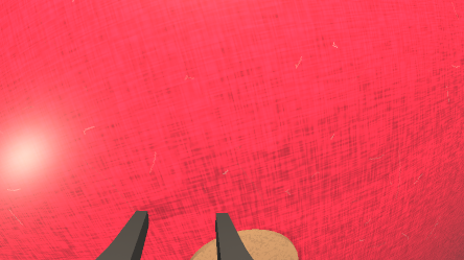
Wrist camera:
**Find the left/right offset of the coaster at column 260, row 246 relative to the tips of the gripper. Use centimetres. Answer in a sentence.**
The side-to-side move that centers the gripper on the coaster is 5.3cm to the right.

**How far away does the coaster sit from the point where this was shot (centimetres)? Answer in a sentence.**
The coaster has a depth from the camera of 15.5cm.

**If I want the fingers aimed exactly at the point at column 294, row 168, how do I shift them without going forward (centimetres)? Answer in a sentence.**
In its own frame, the gripper should go toward the point at column 294, row 168 by 6.8cm to the right and 3.2cm up.

